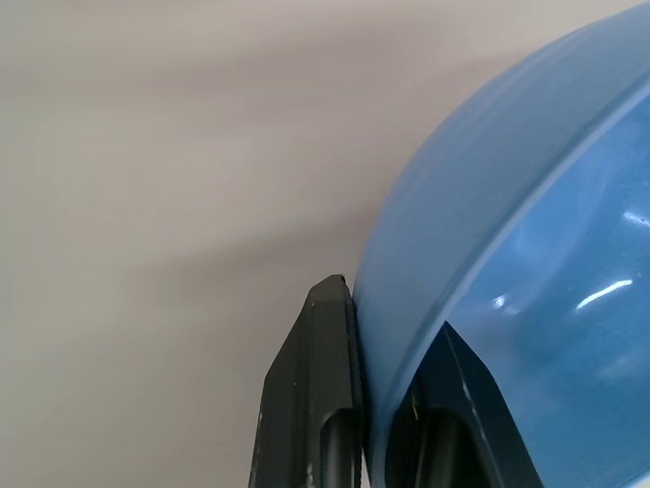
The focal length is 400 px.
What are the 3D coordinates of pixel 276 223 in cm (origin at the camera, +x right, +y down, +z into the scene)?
(-1.4, -0.7, 13.2)

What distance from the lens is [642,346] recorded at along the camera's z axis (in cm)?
14.1

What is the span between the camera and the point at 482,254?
53mm

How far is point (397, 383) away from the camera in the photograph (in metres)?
0.061

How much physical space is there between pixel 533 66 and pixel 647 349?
12.8cm

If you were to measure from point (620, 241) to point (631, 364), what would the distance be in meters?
0.046

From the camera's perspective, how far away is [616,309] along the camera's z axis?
0.141 meters

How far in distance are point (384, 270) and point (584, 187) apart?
0.096 meters

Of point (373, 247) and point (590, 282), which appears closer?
point (373, 247)

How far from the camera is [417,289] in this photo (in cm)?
6.0

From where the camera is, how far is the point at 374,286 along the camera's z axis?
7.1 cm

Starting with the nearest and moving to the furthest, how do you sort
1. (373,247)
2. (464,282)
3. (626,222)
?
(464,282)
(373,247)
(626,222)

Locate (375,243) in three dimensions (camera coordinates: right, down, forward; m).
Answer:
(0.010, 0.000, 0.075)

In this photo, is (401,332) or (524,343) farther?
(524,343)

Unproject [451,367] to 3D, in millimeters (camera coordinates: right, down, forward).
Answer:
(21, 20, 64)

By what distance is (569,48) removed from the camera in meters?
0.066

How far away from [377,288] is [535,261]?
0.096 meters

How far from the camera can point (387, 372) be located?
0.062 m

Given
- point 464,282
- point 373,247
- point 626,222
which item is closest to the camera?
point 464,282

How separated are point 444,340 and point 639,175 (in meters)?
0.101

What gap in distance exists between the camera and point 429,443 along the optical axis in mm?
58

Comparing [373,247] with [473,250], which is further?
[373,247]

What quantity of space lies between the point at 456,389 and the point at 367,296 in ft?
0.070
